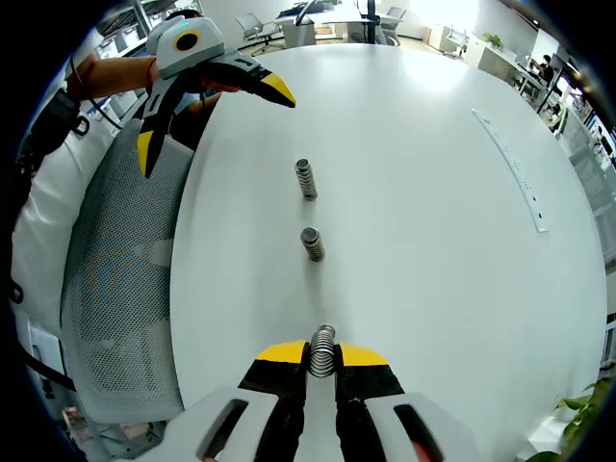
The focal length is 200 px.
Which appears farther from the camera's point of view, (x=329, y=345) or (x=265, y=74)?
(x=265, y=74)

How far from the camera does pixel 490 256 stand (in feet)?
0.621

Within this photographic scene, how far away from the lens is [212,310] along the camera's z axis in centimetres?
20.3

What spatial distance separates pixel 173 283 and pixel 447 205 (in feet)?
1.193

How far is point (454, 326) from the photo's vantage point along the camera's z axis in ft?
0.565

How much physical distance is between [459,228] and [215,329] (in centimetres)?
31.0

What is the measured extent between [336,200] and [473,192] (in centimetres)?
19.8

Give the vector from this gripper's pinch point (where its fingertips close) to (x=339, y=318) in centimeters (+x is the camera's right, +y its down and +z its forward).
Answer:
(1.8, 0.8, 6.5)

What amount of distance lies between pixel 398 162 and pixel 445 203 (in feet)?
0.267

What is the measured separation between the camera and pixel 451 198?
21.7 centimetres

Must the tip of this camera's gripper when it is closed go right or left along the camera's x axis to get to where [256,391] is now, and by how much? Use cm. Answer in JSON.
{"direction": "left", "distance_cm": 2.6}

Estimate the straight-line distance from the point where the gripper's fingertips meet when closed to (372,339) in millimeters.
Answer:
80

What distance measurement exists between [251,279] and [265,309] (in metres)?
0.035

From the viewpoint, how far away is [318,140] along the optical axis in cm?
26.3

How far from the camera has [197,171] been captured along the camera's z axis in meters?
0.271

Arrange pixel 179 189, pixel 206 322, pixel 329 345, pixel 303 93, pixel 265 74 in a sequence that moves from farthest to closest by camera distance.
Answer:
pixel 303 93 → pixel 179 189 → pixel 206 322 → pixel 265 74 → pixel 329 345

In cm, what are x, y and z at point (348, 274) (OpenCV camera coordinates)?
(3.3, 2.8, 20.2)

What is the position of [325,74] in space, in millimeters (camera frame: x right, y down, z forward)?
(21, -383, 336)

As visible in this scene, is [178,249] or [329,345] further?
[178,249]

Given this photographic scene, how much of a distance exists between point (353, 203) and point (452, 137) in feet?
0.764

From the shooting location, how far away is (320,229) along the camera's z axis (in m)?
0.220

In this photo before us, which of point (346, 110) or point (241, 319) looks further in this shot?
point (346, 110)

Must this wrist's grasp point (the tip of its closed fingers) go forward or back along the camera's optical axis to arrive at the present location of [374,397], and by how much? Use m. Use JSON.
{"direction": "back", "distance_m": 0.068}

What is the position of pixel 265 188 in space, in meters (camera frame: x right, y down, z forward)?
(-0.064, -0.074, 0.244)

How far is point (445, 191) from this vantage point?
0.727 ft

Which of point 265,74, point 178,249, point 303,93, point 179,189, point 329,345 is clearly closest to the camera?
point 329,345

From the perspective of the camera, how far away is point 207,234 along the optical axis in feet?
0.764
